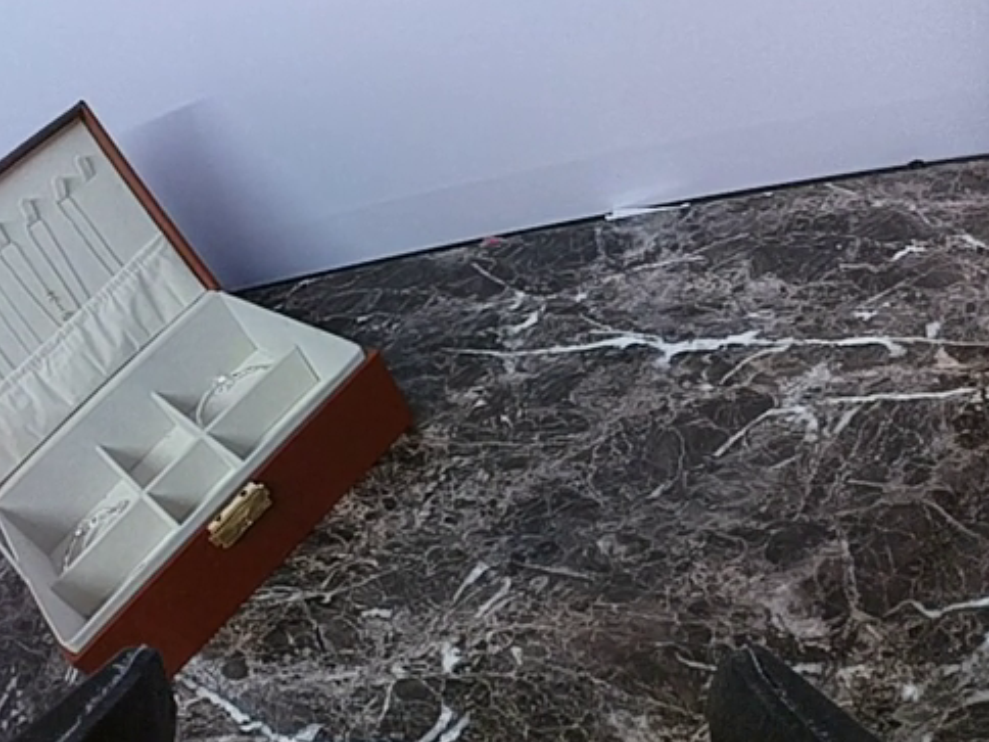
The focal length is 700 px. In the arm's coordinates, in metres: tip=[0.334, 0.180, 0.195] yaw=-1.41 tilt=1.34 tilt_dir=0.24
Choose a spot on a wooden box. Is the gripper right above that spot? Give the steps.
Wooden box: at (252, 552)
Where the gripper would land: below the image
Error right in the image ≈ -0.159 m
Error up in the image ≈ 0.157 m
Image right, in the arm's axes = (cos(yaw), sin(yaw)) = (cos(-1.41), sin(-1.41)) = (0.160, -0.987)
Image up, in the arm's axes = (-sin(yaw), cos(yaw)) = (0.987, 0.160)
Move = error right × image right + error up × image up = -0.159 × (0.160, -0.987) + 0.157 × (0.987, 0.160) = (0.130, 0.182) m
Target = tip + move = (0.334, 0.180) + (0.130, 0.182) = (0.464, 0.362) m
Distance to move = √(0.130² + 0.182²) = 0.224 m
Lined up (within 0.02 m)? 0.224 ≥ 0.02, so no
